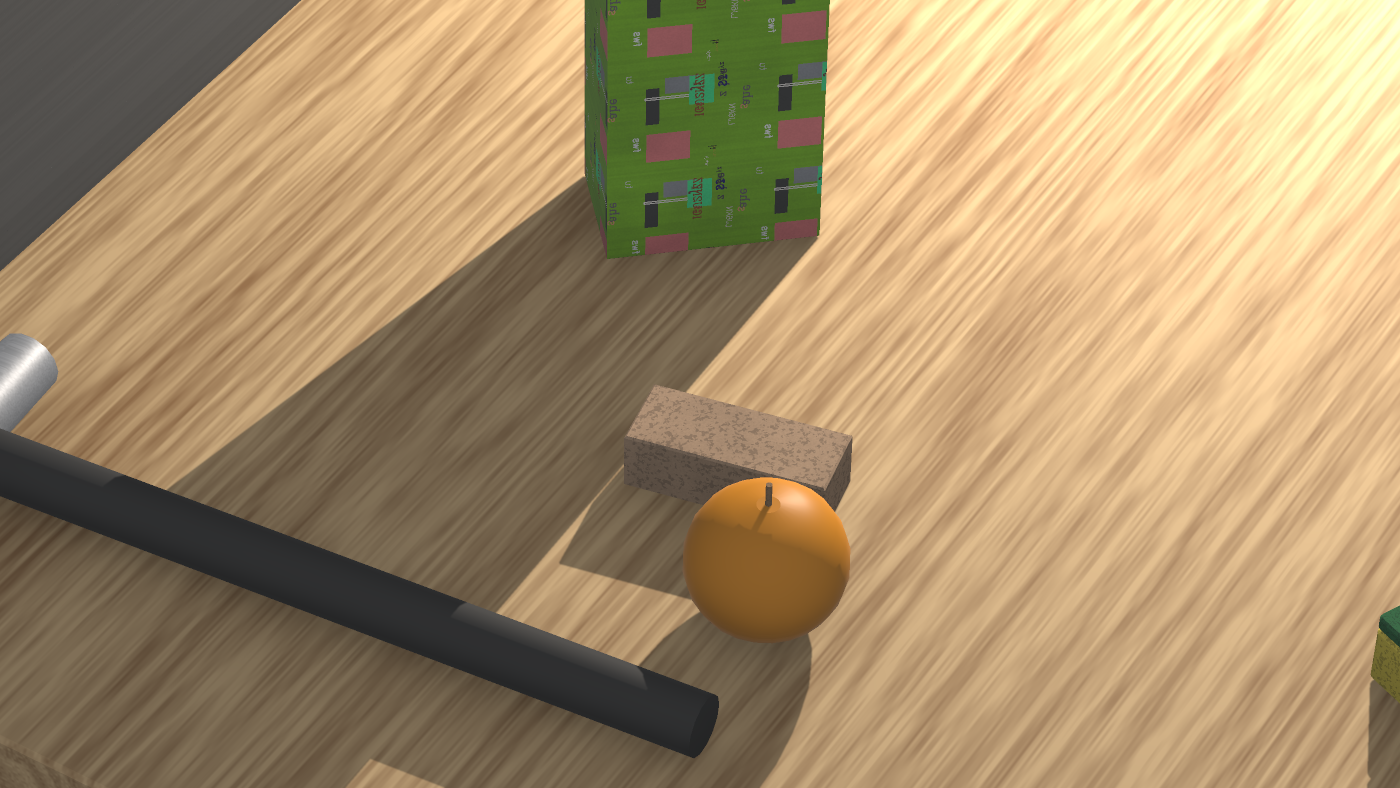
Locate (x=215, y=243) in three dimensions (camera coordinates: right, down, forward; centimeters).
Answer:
(-20.0, -6.2, 188.0)

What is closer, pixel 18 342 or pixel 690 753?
pixel 690 753

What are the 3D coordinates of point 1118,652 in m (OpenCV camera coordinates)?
(0.158, 0.097, 1.715)

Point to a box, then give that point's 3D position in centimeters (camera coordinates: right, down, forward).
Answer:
[728,449], at (1.1, 2.1, 175.6)

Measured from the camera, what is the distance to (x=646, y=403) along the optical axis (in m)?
1.774

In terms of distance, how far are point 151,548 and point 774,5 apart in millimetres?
327

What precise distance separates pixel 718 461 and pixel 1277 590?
22.0cm

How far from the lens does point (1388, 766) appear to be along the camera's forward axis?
1.674 meters

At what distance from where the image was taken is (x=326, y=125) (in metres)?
1.938

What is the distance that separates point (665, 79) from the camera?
1.817 metres

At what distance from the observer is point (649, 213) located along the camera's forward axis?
6.113 ft

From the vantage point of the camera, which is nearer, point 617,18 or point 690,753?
point 690,753

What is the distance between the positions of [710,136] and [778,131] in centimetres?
2.8

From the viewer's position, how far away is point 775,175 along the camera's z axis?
1862 mm

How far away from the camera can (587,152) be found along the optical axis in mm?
1899

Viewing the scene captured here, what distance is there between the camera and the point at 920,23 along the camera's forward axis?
6.549 ft

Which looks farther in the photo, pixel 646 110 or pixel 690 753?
pixel 646 110

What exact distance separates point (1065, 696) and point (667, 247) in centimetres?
29.1
